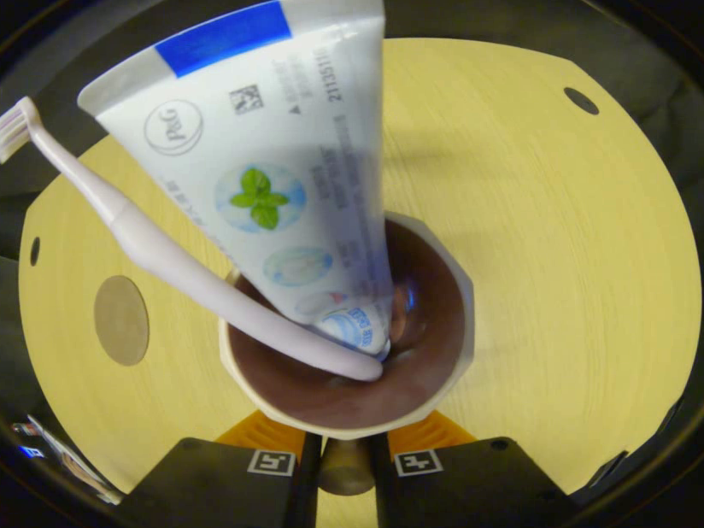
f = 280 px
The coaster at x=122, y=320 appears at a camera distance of 0.185 m.
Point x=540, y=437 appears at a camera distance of 0.138 m.
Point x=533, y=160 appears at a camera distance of 0.195 m.
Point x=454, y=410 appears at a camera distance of 0.154 m.
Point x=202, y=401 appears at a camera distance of 0.165 m.
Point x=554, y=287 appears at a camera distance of 0.169 m.
